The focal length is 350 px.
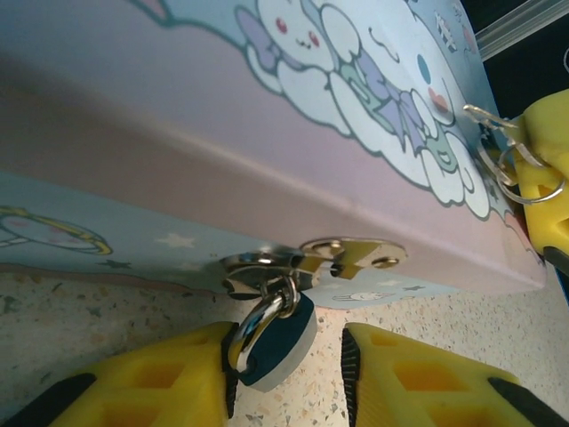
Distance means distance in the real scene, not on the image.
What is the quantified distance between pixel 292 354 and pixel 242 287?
0.019 m

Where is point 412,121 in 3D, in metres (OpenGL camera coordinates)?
(0.024, 0.017, -0.064)

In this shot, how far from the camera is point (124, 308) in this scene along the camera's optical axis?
0.091 metres

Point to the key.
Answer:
[481,112]

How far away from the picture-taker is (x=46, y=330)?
7.8 cm

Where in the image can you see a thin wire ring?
(527,179)

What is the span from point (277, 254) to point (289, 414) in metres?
0.079

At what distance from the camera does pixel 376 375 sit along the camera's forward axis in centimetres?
6.3

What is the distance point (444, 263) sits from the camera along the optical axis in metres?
0.066

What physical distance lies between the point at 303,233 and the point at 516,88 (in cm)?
72.0

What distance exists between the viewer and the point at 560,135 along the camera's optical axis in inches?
3.03

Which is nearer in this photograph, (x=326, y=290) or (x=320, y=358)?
(x=326, y=290)

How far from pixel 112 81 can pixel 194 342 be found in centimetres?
6.3

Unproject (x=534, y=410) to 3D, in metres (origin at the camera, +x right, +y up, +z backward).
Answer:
(0.039, -0.031, -0.053)

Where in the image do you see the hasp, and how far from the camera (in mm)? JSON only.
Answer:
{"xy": [347, 254], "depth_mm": 58}

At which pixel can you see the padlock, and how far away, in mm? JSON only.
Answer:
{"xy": [276, 342], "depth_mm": 79}

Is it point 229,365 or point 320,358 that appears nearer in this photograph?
point 229,365

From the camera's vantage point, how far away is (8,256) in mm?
67

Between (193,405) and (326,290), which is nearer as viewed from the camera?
(193,405)

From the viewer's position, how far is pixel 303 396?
0.121 metres

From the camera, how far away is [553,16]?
0.561 m
